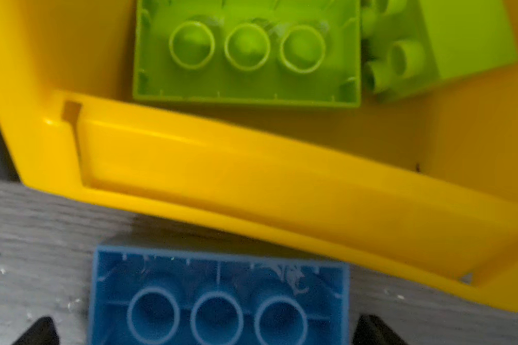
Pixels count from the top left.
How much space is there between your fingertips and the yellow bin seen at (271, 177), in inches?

2.0 in

